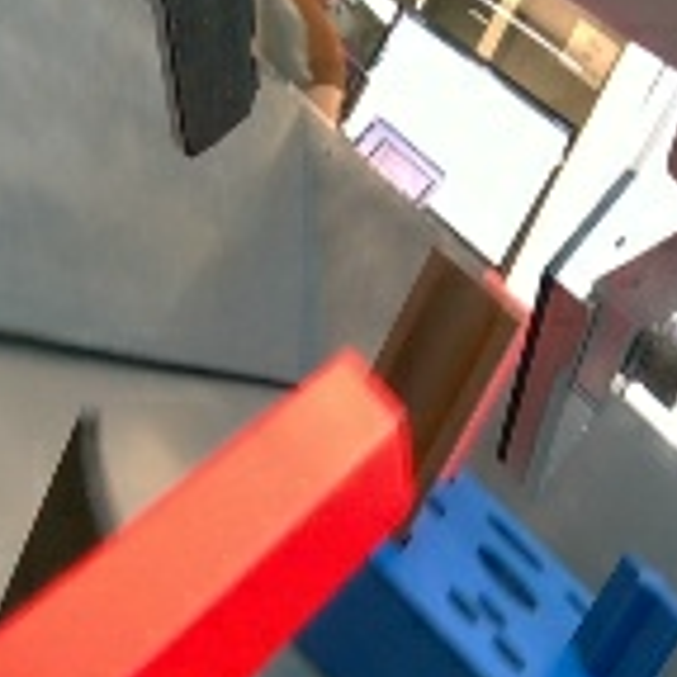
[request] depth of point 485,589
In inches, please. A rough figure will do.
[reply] 15 inches
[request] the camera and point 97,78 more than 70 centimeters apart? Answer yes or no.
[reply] no
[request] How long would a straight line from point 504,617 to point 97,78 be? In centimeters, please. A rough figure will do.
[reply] 33 centimeters
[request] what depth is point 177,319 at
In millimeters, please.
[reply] 484 millimeters
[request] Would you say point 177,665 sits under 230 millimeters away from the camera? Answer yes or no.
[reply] yes
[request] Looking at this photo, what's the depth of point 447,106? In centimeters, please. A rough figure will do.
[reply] 179 centimeters
